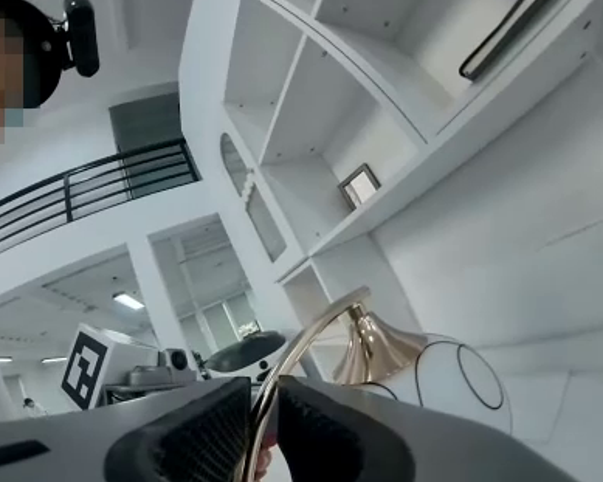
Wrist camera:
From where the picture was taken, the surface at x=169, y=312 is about 72.0in away.
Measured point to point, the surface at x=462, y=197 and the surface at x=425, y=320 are 14.6in apart.
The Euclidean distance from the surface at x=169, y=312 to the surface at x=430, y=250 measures 80.7in.
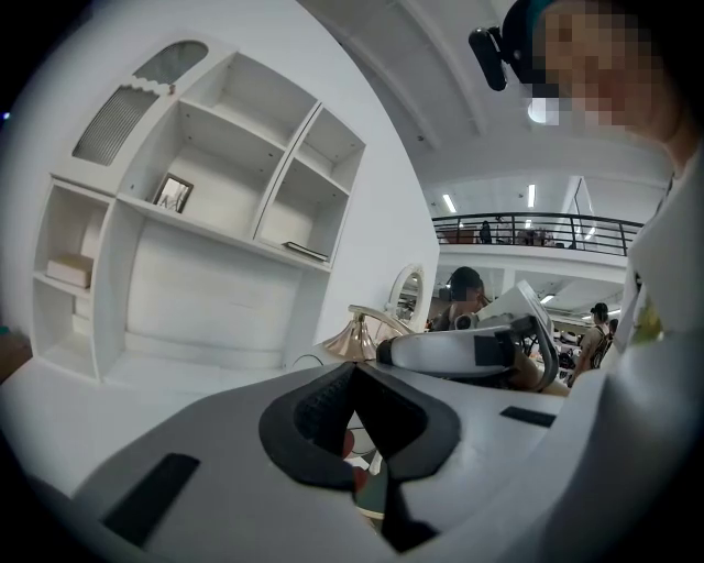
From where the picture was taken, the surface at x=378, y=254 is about 46.3in away.
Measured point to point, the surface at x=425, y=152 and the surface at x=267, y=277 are 216.8in apart.
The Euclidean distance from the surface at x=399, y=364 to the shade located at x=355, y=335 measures 1.9in.
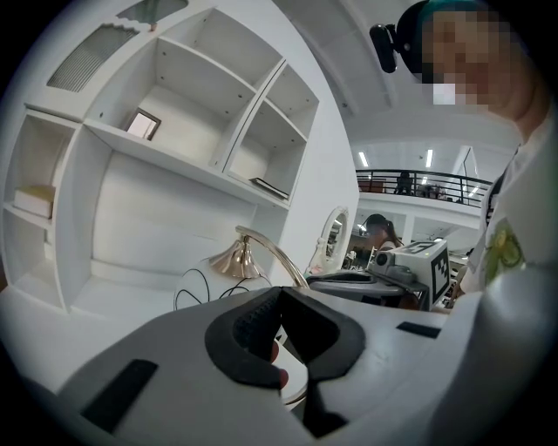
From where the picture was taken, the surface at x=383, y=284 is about 4.4in away.
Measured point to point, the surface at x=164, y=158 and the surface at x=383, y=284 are 20.3in apart.
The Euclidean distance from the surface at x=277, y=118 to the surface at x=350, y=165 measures 59.9in.
